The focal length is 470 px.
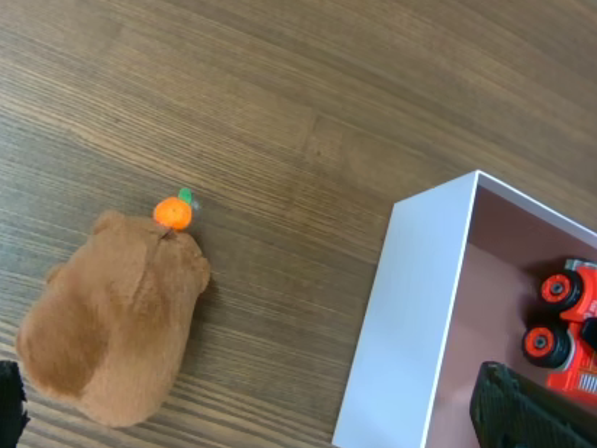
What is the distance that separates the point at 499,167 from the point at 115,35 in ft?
1.151

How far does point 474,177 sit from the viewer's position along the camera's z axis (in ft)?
1.017

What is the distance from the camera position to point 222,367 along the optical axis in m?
0.311

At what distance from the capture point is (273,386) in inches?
12.68

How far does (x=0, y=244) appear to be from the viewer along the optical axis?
27.0cm

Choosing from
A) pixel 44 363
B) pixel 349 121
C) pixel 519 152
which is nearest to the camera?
pixel 44 363

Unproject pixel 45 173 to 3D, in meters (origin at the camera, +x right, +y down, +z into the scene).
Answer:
(-0.164, -0.033, 0.289)

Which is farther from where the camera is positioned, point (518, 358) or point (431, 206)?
point (518, 358)

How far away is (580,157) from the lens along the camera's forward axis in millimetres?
501

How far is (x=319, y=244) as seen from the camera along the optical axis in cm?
35.9

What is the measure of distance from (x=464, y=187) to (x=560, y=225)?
8.6cm

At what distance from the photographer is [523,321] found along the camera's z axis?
0.422m

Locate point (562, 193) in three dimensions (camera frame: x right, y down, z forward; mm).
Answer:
(254, -30, 479)

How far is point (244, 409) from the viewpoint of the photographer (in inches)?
12.23

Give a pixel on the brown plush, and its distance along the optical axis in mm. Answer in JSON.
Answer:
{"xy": [112, 321], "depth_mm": 213}

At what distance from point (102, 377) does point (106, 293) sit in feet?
0.129

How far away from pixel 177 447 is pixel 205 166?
18.8cm

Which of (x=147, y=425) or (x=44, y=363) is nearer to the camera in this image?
(x=44, y=363)
